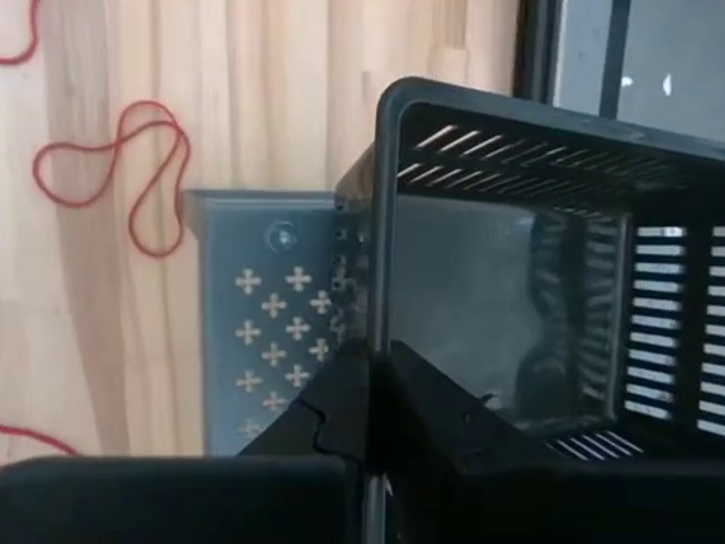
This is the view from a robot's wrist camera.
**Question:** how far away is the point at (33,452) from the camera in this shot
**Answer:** 24.9 cm

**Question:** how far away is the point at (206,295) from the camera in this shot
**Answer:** 14.1 cm

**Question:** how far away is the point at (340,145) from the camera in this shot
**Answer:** 29.1 cm

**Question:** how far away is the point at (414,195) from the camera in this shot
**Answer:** 18.3 cm

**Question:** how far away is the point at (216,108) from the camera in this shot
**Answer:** 26.0 cm

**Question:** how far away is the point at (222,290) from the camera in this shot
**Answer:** 14.2 cm

